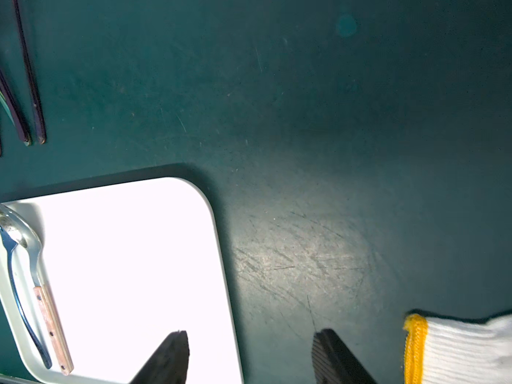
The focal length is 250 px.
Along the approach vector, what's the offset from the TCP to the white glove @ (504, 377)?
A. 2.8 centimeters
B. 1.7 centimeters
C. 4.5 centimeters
C. 4.5 centimeters
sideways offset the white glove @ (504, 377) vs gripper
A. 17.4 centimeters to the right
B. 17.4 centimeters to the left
A. 17.4 centimeters to the right
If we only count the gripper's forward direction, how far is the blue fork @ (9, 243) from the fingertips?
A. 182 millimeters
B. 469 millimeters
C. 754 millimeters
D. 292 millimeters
A. 182 millimeters
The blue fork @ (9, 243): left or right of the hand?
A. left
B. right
A. left
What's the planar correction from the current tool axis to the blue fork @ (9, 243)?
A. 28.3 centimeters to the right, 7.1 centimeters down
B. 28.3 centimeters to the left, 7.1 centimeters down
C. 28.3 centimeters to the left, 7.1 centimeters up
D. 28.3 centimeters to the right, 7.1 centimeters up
B. 28.3 centimeters to the left, 7.1 centimeters down
